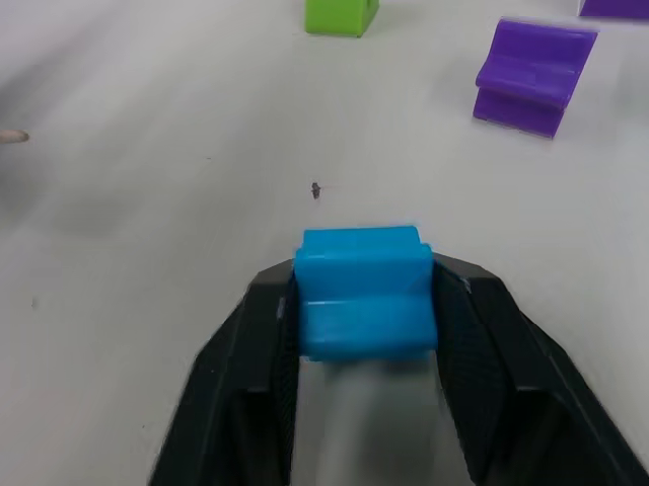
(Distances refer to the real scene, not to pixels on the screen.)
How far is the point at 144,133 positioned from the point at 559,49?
156 mm

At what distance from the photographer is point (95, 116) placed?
17.7 centimetres

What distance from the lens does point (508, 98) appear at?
0.131 meters

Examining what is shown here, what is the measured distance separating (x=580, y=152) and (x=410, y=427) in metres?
0.106

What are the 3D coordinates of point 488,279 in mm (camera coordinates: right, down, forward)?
(31, 8, 75)

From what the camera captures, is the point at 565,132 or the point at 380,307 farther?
the point at 565,132

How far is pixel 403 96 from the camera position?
0.159 m

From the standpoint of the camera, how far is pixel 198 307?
113 mm

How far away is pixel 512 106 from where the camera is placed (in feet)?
0.435

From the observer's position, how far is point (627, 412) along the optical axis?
86 millimetres

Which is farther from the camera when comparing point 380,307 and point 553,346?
point 380,307

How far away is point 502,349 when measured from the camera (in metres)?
0.062

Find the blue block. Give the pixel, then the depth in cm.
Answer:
(365,294), 8.8 cm

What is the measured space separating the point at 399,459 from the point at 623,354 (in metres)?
0.059

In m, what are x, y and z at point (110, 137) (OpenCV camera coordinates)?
(-0.091, -0.044, 0.167)

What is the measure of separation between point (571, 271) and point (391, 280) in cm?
5.7

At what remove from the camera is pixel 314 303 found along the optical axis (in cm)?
8.9

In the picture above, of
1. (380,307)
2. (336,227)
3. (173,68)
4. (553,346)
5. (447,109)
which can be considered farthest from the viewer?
(173,68)
